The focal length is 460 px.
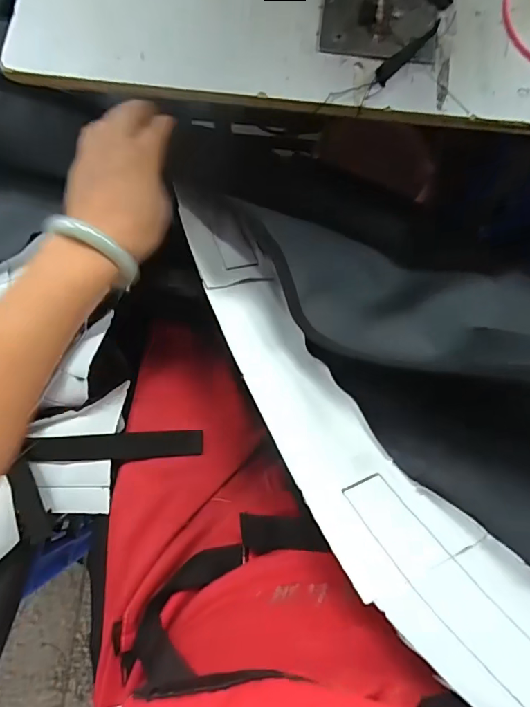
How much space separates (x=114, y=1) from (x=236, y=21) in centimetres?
10.3

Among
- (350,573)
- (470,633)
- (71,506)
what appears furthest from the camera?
(71,506)

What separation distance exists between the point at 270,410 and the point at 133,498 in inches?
6.56

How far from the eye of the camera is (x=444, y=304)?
0.414 m

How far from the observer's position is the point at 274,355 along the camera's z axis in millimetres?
378

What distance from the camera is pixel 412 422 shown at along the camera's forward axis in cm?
33.7

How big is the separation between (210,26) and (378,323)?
285 mm

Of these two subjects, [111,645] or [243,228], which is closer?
[111,645]

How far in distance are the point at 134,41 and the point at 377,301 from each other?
0.296 meters

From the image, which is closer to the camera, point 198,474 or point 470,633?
point 470,633

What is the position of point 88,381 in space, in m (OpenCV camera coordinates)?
(-0.167, 0.026, 0.433)

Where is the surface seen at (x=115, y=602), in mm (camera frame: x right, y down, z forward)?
(-122, 203, 373)

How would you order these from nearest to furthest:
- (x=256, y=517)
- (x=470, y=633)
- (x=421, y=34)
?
(x=470, y=633) < (x=256, y=517) < (x=421, y=34)

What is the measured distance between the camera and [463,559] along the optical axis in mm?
270

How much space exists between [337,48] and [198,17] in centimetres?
11.9

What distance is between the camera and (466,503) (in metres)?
0.303

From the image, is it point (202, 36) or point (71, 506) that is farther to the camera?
point (71, 506)

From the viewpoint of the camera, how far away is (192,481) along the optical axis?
0.413m

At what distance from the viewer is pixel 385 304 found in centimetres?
40.5

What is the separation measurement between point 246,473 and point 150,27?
0.391 metres

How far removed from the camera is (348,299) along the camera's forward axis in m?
0.397

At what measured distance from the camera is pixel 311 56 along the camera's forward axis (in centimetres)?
37.4

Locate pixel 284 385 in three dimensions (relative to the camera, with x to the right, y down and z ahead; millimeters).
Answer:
(15, 25, 359)
